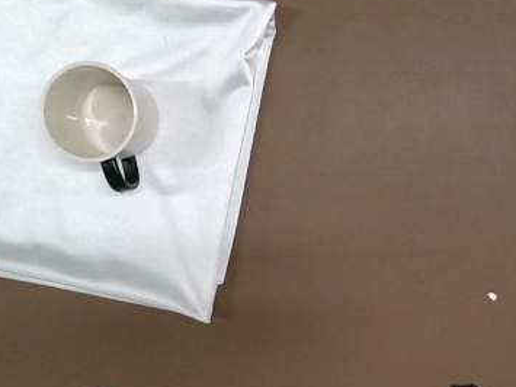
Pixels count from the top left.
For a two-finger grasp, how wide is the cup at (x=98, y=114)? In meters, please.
roughly 0.110 m

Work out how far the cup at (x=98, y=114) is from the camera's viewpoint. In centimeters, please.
roughly 61.3 cm

